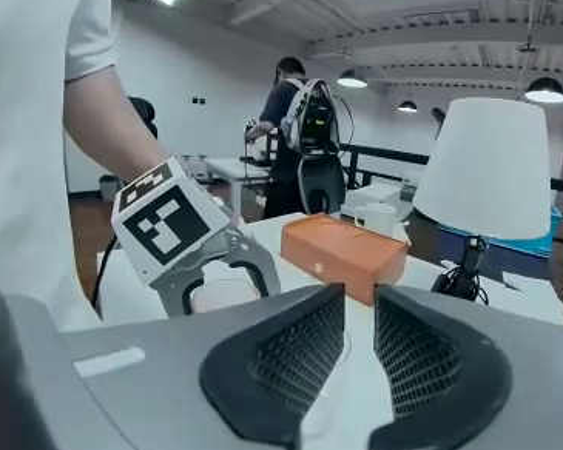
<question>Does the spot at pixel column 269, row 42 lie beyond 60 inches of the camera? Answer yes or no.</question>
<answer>Yes.</answer>
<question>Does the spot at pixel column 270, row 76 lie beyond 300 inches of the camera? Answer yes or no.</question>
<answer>No.</answer>
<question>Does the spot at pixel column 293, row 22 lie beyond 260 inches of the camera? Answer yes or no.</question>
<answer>No.</answer>
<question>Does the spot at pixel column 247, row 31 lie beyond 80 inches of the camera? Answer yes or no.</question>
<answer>Yes.</answer>
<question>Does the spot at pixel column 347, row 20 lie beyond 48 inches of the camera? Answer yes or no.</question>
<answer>Yes.</answer>
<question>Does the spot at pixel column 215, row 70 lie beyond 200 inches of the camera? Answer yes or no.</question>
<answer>No.</answer>
